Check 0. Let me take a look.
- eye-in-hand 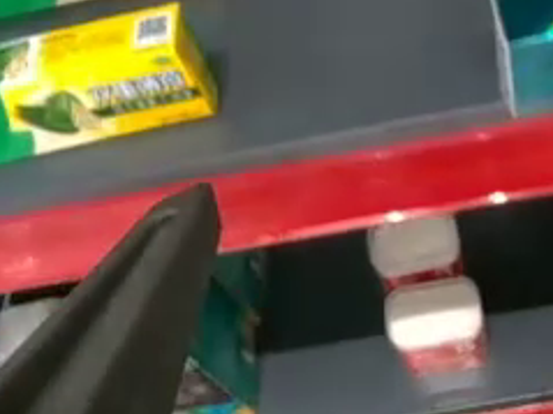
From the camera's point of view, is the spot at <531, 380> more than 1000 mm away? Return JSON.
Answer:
{"answer": false}
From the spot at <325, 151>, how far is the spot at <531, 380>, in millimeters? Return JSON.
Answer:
{"answer_mm": 392}
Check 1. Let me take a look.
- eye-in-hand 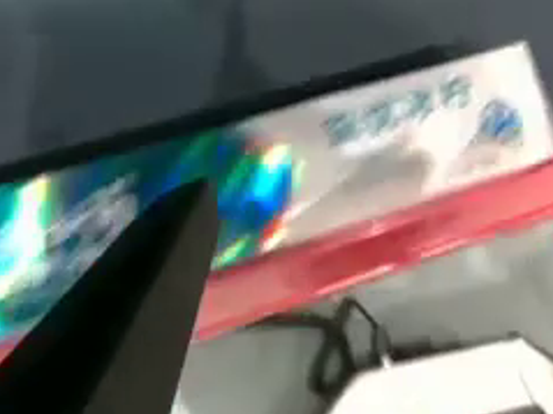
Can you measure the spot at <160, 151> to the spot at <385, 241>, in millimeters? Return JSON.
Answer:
{"answer_mm": 97}
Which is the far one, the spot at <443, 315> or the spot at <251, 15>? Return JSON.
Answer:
{"answer": "spot at <443, 315>"}
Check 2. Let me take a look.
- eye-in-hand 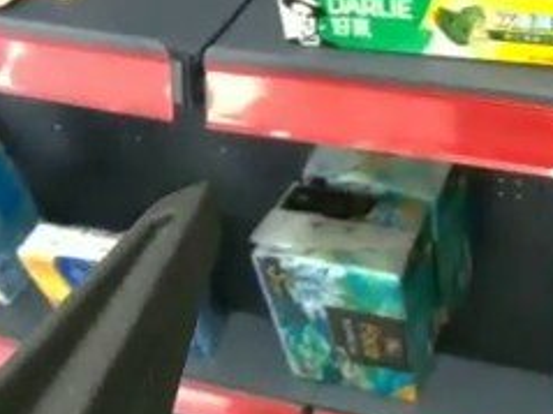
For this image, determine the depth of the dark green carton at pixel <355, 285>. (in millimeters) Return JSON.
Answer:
{"answer_mm": 613}
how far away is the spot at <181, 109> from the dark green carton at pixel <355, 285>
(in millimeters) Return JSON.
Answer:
{"answer_mm": 207}
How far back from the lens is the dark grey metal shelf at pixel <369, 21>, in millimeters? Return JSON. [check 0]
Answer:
{"answer_mm": 392}
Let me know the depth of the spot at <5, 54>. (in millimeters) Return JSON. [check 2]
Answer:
{"answer_mm": 541}
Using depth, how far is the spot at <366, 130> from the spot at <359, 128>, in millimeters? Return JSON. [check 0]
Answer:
{"answer_mm": 4}
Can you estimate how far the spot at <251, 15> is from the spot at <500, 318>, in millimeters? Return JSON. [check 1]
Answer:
{"answer_mm": 1109}
